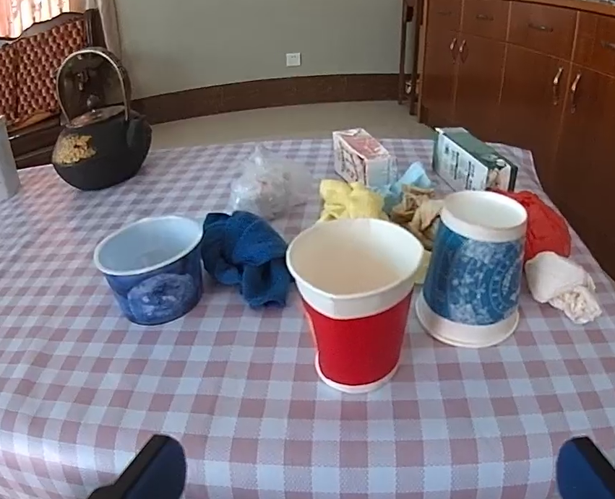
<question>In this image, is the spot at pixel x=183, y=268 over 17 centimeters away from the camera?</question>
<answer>yep</answer>
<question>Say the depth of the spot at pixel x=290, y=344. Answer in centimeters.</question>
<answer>Depth: 28.3 centimeters.</answer>
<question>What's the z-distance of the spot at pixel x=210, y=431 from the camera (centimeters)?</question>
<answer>22.5 centimeters, roughly.</answer>
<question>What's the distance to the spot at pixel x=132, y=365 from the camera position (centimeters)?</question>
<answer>It's about 27.4 centimeters away.</answer>
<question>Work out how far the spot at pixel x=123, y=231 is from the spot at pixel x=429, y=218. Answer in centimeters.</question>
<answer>Somewhere around 24.8 centimeters.</answer>
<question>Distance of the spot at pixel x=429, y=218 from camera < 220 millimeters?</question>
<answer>nope</answer>
